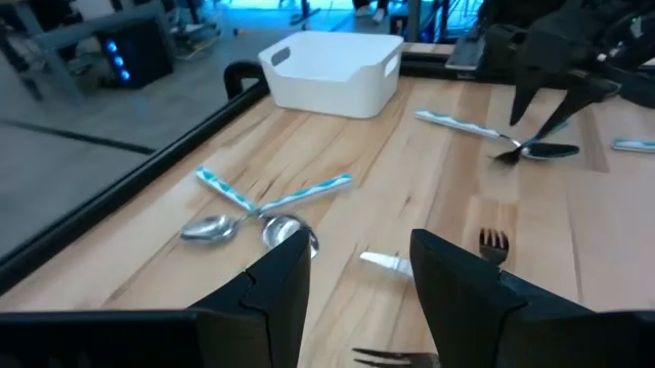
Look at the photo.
> Camera distance of the spot at (521, 286)? Use centimetres.
6.7cm.
> Camera distance of the spot at (305, 292)? Use centimetres.
9.2cm.
> Camera distance of the spot at (74, 89)? Use centimetres.
274.1cm.
